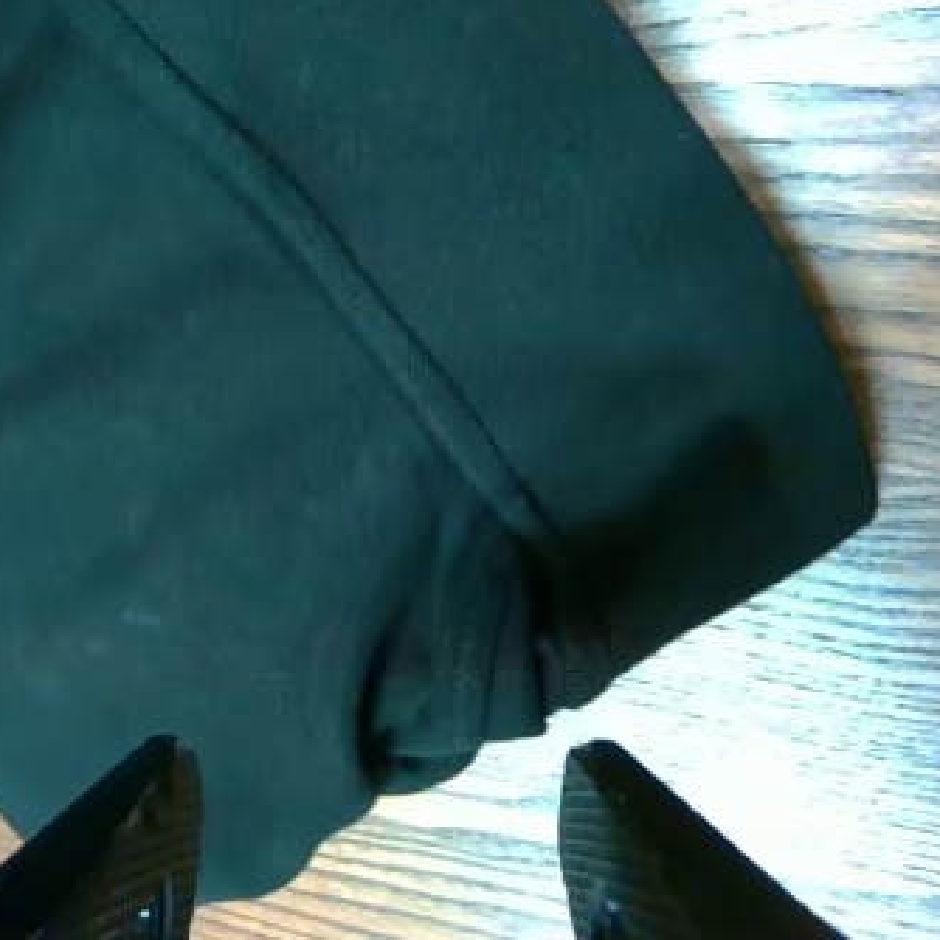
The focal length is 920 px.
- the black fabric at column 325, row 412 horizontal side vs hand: Left.
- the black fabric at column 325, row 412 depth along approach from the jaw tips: 4.2 in.
